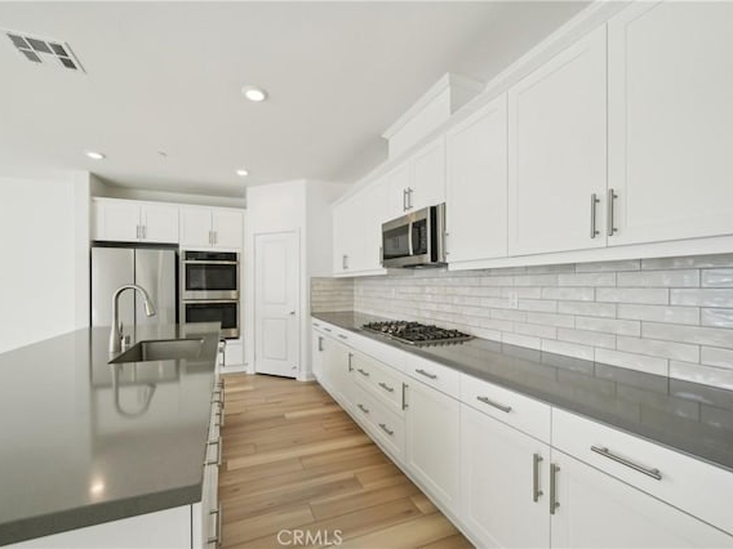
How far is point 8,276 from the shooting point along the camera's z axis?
425 centimetres

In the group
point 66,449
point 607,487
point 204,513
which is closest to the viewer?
point 66,449

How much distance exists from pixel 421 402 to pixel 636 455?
111 centimetres

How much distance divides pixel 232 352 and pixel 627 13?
491cm

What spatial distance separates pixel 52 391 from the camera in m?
1.09

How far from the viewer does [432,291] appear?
9.67 feet

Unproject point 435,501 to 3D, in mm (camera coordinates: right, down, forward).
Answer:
(378, 1248, 1850)

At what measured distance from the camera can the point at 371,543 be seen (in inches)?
65.0

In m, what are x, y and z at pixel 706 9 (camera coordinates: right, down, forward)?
(1.01, -0.79, 1.01)

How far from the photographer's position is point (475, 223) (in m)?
1.92

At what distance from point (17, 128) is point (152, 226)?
1.69 meters

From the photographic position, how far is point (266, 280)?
4.66 meters

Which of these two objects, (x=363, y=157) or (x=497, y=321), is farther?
(x=363, y=157)

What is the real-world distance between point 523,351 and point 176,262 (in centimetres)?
430

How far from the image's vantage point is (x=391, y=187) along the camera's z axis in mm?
2873

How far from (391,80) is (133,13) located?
1.46 m

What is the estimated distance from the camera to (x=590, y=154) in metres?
1.32

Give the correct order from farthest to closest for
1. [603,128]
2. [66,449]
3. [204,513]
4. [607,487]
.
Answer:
[603,128] > [607,487] > [204,513] > [66,449]

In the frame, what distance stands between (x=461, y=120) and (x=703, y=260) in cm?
134

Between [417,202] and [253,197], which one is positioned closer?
[417,202]

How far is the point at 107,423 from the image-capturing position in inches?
32.8

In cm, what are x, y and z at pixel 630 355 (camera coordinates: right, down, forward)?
(114, 35, 147)

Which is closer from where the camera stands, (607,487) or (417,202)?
(607,487)
